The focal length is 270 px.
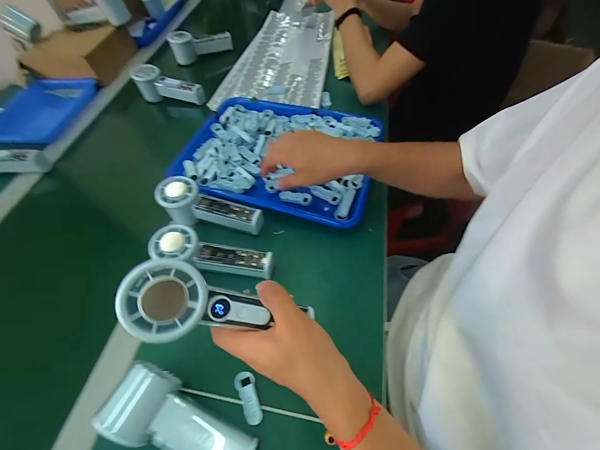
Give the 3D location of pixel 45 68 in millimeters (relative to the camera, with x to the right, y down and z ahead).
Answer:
(-554, -340, 583)

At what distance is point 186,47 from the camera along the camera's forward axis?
654 millimetres

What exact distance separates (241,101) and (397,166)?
386 mm

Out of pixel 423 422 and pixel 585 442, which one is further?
pixel 423 422

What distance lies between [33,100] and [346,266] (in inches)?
30.56

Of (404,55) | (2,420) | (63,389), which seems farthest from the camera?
(63,389)

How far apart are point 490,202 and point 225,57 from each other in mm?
751

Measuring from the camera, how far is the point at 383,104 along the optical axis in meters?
0.56

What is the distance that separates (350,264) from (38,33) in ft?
2.75

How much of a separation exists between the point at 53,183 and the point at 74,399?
1.750ft

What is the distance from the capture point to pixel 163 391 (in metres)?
0.27

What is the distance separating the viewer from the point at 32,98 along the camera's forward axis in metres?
0.60

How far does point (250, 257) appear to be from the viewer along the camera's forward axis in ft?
1.17

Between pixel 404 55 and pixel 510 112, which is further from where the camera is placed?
pixel 404 55

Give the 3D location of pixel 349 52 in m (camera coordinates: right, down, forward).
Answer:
(0.108, -0.381, 0.593)

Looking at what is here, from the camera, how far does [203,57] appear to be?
2.295 feet

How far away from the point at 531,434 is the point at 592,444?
43mm

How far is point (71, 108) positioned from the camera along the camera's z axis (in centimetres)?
60.8

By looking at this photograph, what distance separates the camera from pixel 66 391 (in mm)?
652

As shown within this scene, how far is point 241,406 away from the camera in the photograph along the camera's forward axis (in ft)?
0.96

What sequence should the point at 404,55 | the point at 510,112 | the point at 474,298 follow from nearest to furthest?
1. the point at 474,298
2. the point at 510,112
3. the point at 404,55

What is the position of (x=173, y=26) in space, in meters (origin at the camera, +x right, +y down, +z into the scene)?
(-0.393, -0.617, 0.835)

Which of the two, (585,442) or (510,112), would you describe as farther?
(510,112)
